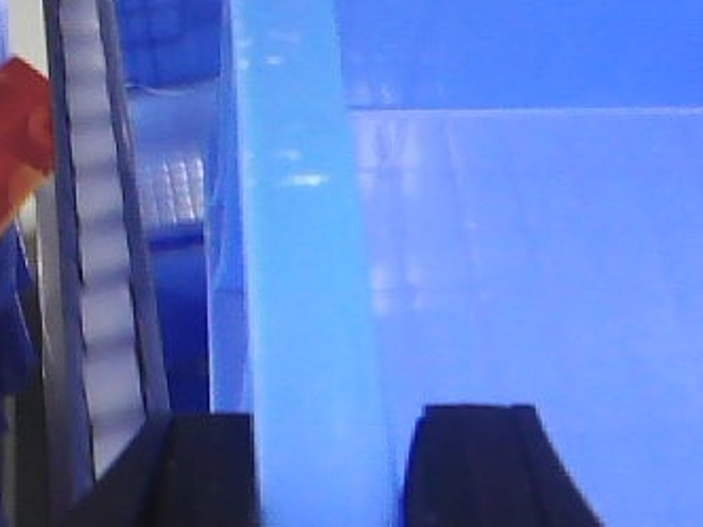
Prompt: Pick the nearer of the spot at pixel <543, 500> and the spot at pixel <642, 350>.
Response: the spot at pixel <543, 500>

Prompt: Is distance camera to the spot at pixel <428, 369> smaller than 17 inches? Write 1 for yes and 0 for no.
Response: 1

Prompt: Compute the norm of the vector from the spot at pixel <428, 369> to the blue bin at <687, 310>. Answer in inches.
Response: 3.4 inches

Prompt: Measure the straight-line distance from the spot at pixel <530, 352> to the spot at pixel <312, 297>. Answer in inches.
Response: 7.7 inches

Prompt: distance from the spot at pixel <572, 441> to the spot at pixel <655, 257> (inches)?
Response: 2.8 inches

Prompt: Which one is deeper in the image, the spot at pixel <312, 297> or the spot at pixel <655, 257>?
Response: the spot at pixel <655, 257>

Prompt: How far back from the lens is the blue bin at <687, 310> (inches)?
Response: 13.2 inches

Prompt: Distance from the spot at pixel <642, 350> to the spot at pixel <543, 500> (inches)?
Response: 9.5 inches

